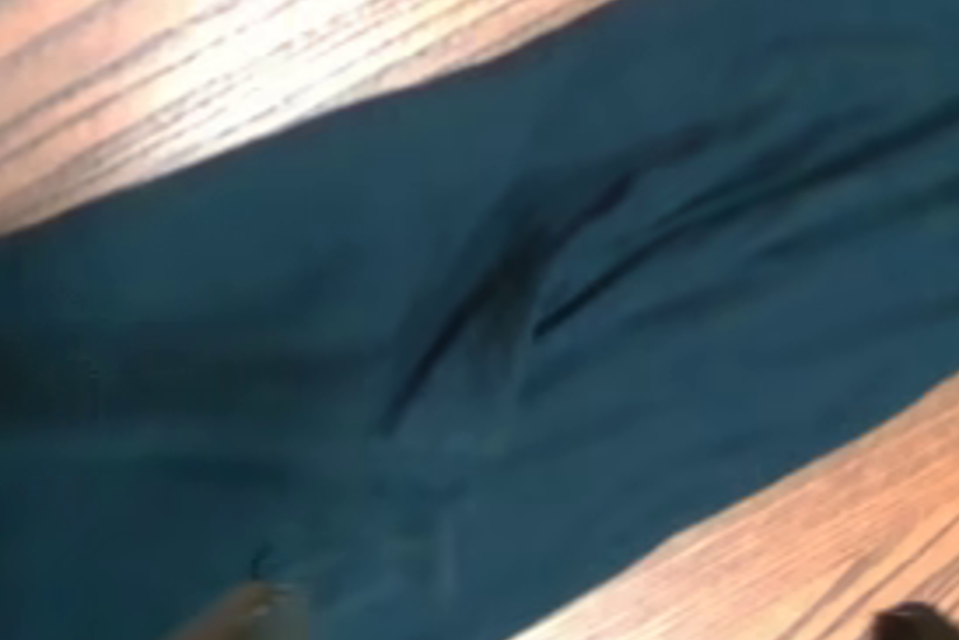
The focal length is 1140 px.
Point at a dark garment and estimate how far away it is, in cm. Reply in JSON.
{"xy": [397, 361], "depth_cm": 34.0}
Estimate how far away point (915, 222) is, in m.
0.404
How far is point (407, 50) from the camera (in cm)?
34.4
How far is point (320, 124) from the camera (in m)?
0.331
